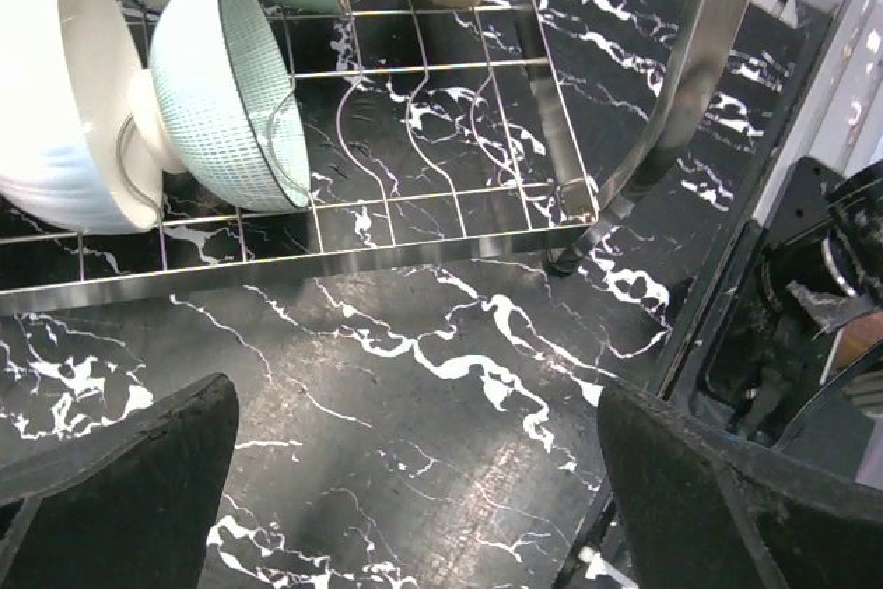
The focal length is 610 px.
end effector to the dish rack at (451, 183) axial: 229 mm
range to the white bowl at (30, 66) from gripper tips: 185 mm
lateral correction for the dish rack: Right by 18 mm
